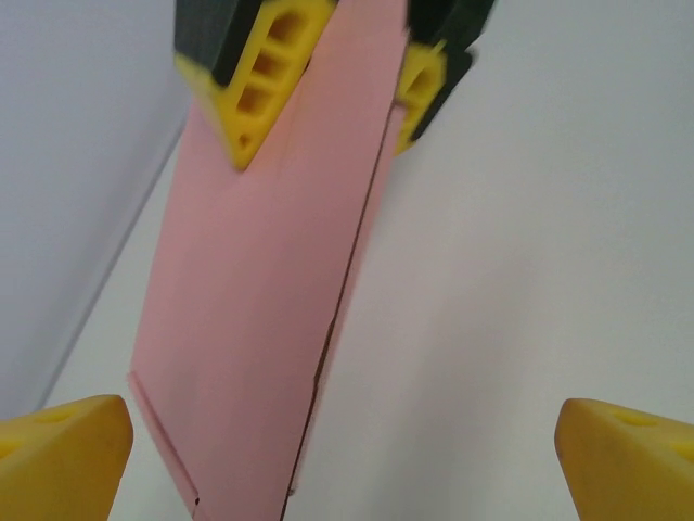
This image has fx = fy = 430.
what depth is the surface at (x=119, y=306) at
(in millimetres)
Roughly 468 mm.

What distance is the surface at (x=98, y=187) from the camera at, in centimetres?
About 51.8 cm from the camera.

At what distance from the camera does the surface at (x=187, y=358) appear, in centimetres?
It's roughly 16.3 cm from the lens.

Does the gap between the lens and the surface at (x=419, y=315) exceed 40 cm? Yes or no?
No.

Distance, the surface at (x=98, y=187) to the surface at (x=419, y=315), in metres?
They're about 0.439 m apart.

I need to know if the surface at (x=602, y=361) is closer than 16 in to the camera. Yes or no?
Yes.

